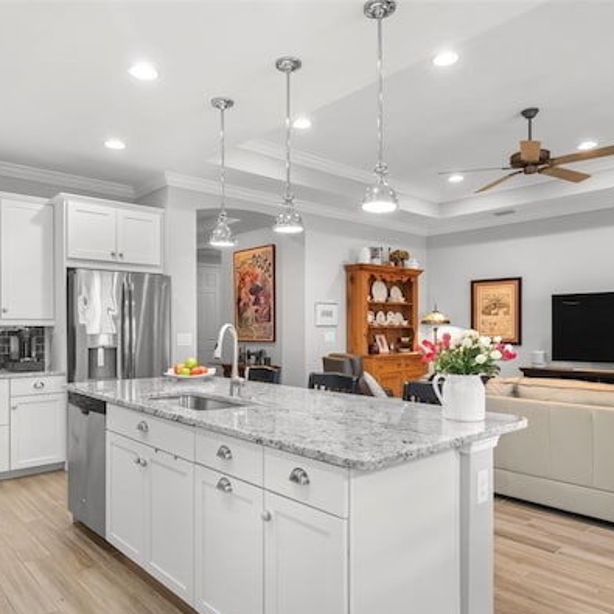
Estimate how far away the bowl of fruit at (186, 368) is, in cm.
369.0
